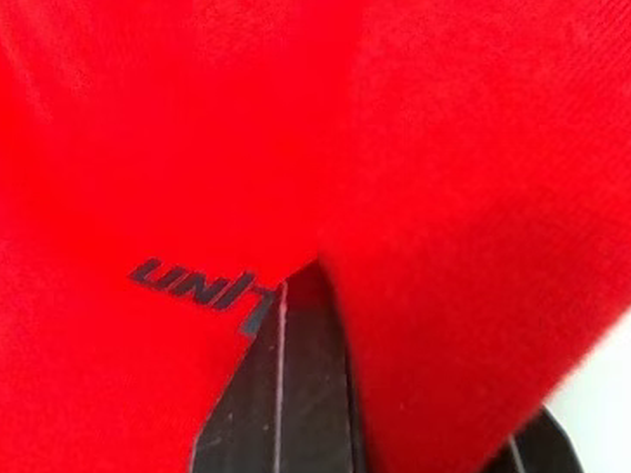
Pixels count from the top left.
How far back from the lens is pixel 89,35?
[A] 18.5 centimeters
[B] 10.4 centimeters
[B]
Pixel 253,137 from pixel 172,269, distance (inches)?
0.9 inches
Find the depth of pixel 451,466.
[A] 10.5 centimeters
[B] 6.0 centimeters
[B]
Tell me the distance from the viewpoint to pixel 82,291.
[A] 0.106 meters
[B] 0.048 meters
[A]
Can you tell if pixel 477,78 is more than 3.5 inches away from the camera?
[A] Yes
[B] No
[B]
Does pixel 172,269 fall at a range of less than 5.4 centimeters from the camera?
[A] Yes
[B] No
[B]
